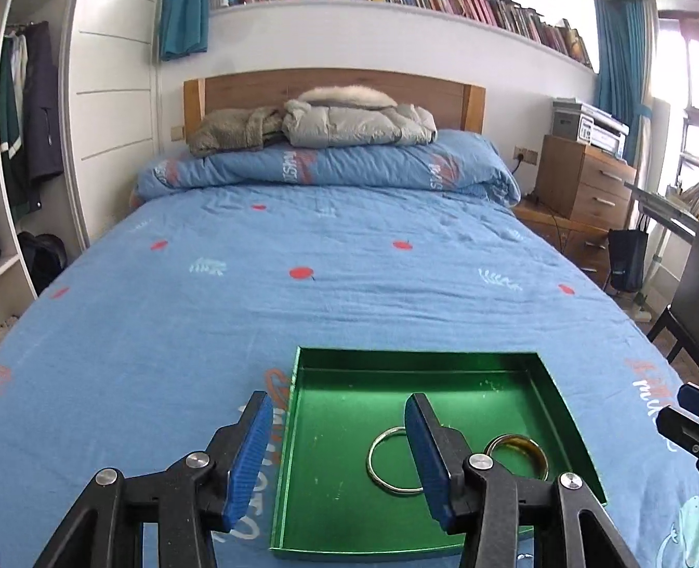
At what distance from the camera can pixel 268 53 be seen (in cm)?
129.1

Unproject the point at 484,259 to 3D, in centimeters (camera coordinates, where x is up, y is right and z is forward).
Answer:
(6.0, 30.1, 67.2)

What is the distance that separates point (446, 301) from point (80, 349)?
1.937 feet

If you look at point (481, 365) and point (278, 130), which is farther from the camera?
point (278, 130)

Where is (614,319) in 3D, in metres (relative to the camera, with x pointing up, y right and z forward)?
(-0.056, 0.559, 0.499)

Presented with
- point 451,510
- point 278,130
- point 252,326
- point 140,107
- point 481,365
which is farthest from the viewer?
point 140,107

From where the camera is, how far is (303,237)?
0.701 metres

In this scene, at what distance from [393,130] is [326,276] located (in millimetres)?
809

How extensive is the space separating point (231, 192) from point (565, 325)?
104.9 centimetres

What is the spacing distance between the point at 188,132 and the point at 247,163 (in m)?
0.691

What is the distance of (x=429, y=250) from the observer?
2.252 ft

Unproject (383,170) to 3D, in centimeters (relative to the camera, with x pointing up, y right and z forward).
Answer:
(42.1, 12.7, 112.7)

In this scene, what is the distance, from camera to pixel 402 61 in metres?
1.340

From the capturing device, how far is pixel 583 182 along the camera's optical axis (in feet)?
4.159

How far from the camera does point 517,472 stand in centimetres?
23.9

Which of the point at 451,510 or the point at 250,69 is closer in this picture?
the point at 451,510

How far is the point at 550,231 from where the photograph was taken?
1392 millimetres

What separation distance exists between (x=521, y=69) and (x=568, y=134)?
0.449 metres

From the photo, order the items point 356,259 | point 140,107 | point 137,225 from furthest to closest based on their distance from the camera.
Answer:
1. point 140,107
2. point 137,225
3. point 356,259

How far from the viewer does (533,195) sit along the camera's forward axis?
157.5cm

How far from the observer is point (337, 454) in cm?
26.3

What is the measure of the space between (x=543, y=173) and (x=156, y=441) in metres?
2.074
